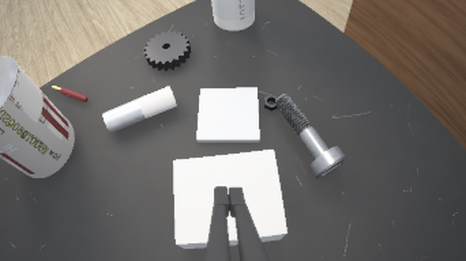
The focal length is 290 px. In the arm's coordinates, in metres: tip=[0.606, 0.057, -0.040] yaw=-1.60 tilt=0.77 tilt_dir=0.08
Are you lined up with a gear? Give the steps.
Gear: at (168, 50)
Going straight down, the gripper lands at: (231, 215)
Error right in the image ≈ -0.064 m
Error up in the image ≈ 0.180 m
Image right, in the arm's axes = (cos(yaw), sin(yaw)) = (cos(-1.60), sin(-1.60)) = (-0.029, -1.000)
Image up, in the arm's axes = (-sin(yaw), cos(yaw)) = (1.000, -0.029)
Move = error right × image right + error up × image up = -0.064 × (-0.029, -1.000) + 0.180 × (1.000, -0.029) = (0.182, 0.059) m
Goal = tip + move = (0.606, 0.057) + (0.182, 0.059) = (0.788, 0.116) m
Length of the move = √(0.182² + 0.059²) = 0.191 m
Lined up (within 0.02 m)? 0.191 ≥ 0.02, so no
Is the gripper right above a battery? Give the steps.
Battery: at (139, 109)
Going straight down, the gripper lands at: (231, 215)
Error right in the image ≈ -0.083 m
Error up in the image ≈ 0.102 m
Image right, in the arm's axes = (cos(yaw), sin(yaw)) = (cos(-1.60), sin(-1.60)) = (-0.029, -1.000)
Image up, in the arm's axes = (-sin(yaw), cos(yaw)) = (1.000, -0.029)
Move = error right × image right + error up × image up = -0.083 × (-0.029, -1.000) + 0.102 × (1.000, -0.029) = (0.104, 0.080) m
Goal = tip + move = (0.606, 0.057) + (0.104, 0.080) = (0.710, 0.137) m
Length of the move = √(0.104² + 0.080²) = 0.131 m
Lined up (within 0.02 m)? 0.131 ≥ 0.02, so no
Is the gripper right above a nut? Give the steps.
Nut: at (270, 99)
Going straight down, the gripper lands at: (231, 215)
Error right in the image ≈ 0.039 m
Error up in the image ≈ 0.116 m
Image right, in the arm's axes = (cos(yaw), sin(yaw)) = (cos(-1.60), sin(-1.60)) = (-0.029, -1.000)
Image up, in the arm's axes = (-sin(yaw), cos(yaw)) = (1.000, -0.029)
Move = error right × image right + error up × image up = 0.039 × (-0.029, -1.000) + 0.116 × (1.000, -0.029) = (0.115, -0.042) m
Goal = tip + move = (0.606, 0.057) + (0.115, -0.042) = (0.721, 0.015) m
Length of the move = √(0.115² + (-0.042)²) = 0.122 m
Lined up (within 0.02 m)? 0.122 ≥ 0.02, so no
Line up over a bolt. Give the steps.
Bolt: at (311, 139)
Going straight down, the gripper lands at: (231, 215)
Error right in the image ≈ 0.066 m
Error up in the image ≈ 0.062 m
Image right, in the arm's axes = (cos(yaw), sin(yaw)) = (cos(-1.60), sin(-1.60)) = (-0.029, -1.000)
Image up, in the arm's axes = (-sin(yaw), cos(yaw)) = (1.000, -0.029)
Move = error right × image right + error up × image up = 0.066 × (-0.029, -1.000) + 0.062 × (1.000, -0.029) = (0.060, -0.068) m
Goal = tip + move = (0.606, 0.057) + (0.060, -0.068) = (0.666, -0.011) m
Length of the move = √(0.060² + (-0.068)²) = 0.091 m
Already lined up (within 0.02 m)? 0.091 ≥ 0.02, so no
